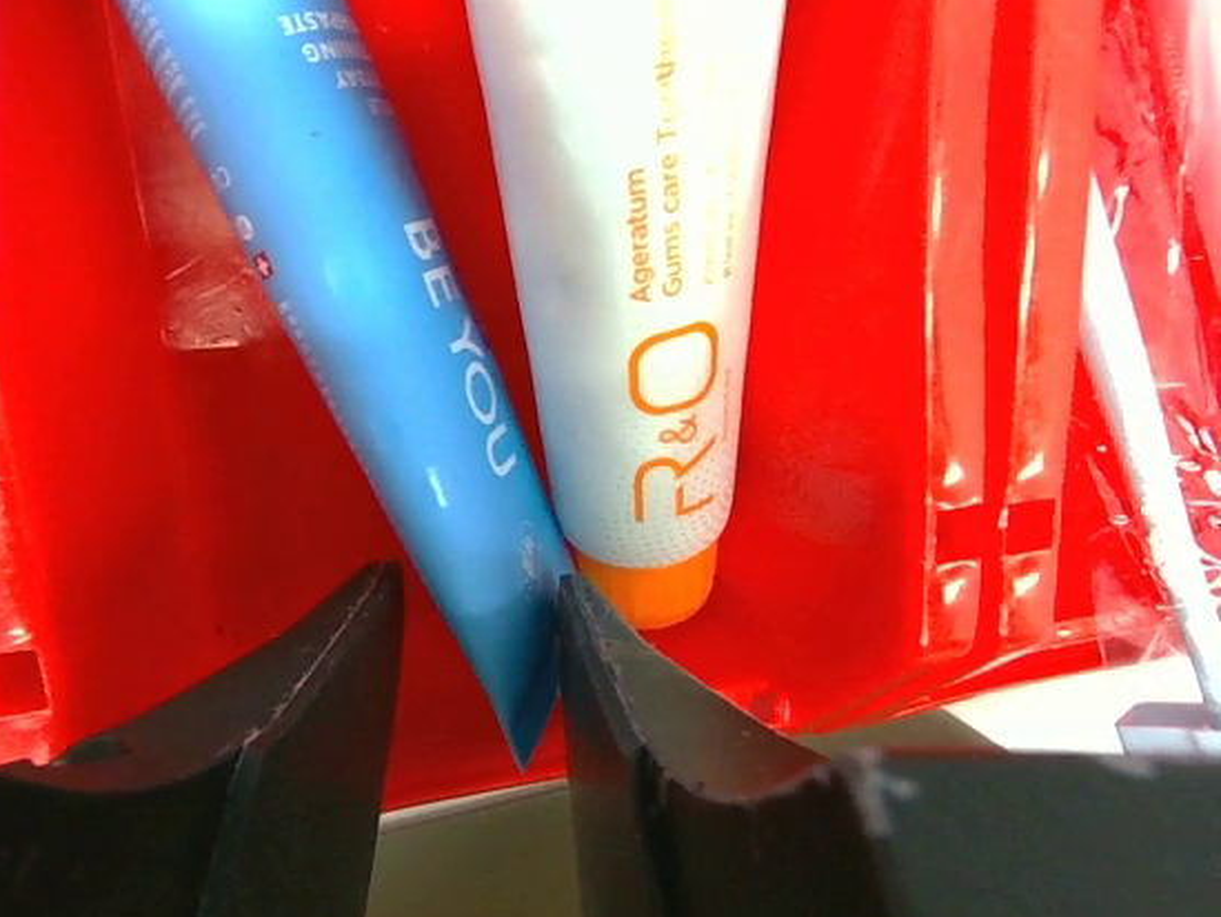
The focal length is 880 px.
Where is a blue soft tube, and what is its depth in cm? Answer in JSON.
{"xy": [247, 34], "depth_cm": 9.9}
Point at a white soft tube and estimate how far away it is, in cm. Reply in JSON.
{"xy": [627, 58], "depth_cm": 9.5}
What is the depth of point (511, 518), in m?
0.13
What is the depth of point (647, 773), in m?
0.07
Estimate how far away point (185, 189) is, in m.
0.15
